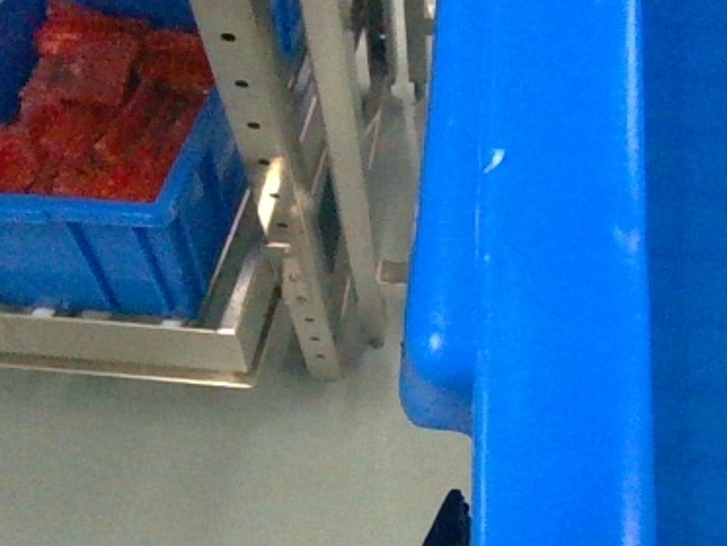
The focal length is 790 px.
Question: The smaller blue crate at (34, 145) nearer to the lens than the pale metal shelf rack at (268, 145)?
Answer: no

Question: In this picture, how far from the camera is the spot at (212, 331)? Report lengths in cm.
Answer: 88.3 centimetres.

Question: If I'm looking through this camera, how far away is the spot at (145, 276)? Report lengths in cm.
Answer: I'd say 86.4 centimetres.

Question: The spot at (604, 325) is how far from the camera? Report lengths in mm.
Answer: Its depth is about 66 millimetres.

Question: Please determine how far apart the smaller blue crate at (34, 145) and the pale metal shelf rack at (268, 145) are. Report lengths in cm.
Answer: About 35.0 centimetres.

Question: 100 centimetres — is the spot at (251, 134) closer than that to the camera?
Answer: yes

